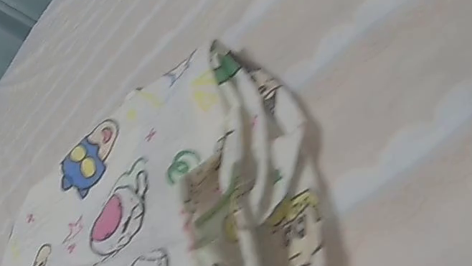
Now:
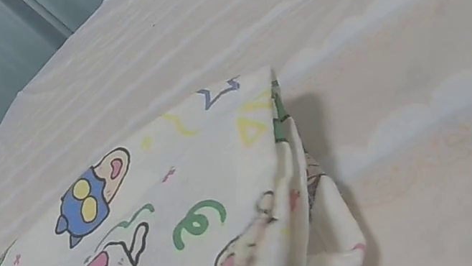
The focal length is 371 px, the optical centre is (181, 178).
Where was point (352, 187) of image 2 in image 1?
[301, 93]
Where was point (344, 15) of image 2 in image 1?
out of view
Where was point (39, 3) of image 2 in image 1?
out of view
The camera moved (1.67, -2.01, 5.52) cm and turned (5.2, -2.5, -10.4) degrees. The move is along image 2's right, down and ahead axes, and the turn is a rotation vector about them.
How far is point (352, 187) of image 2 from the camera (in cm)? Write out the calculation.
In image 1: (301, 93)
Lens distortion: too large to triangulate
Depth by eye ~ 13.0 cm
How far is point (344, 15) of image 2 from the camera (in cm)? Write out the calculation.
In image 1: out of view, so can't triangulate
Depth by eye ~ 18.7 cm
